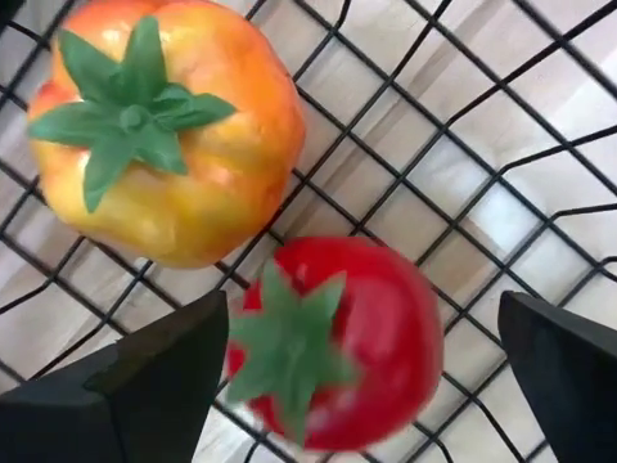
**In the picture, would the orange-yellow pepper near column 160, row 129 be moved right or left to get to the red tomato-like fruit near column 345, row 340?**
Right.

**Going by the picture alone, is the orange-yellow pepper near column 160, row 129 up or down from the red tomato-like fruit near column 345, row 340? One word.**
Up.

